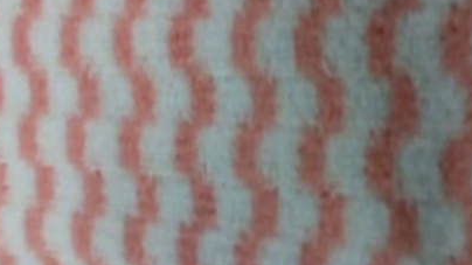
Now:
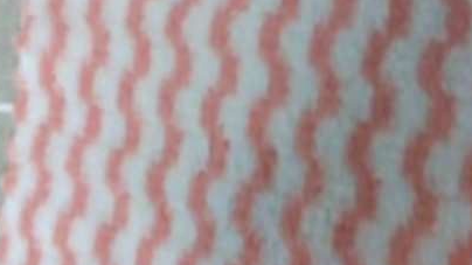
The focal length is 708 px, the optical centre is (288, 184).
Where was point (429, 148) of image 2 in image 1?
out of view
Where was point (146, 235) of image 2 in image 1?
out of view
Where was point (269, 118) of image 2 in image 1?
out of view
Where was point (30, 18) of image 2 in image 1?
out of view
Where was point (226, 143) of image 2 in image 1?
out of view
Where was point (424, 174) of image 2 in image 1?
out of view
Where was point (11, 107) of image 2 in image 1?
out of view
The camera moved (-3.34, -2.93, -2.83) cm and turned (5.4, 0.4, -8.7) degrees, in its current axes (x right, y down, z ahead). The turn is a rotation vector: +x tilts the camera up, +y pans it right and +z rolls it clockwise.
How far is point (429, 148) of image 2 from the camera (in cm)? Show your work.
In image 1: out of view, so can't triangulate
Depth ≈ 16.7 cm
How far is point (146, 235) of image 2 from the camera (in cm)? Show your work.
In image 1: out of view, so can't triangulate
Depth ≈ 20.1 cm
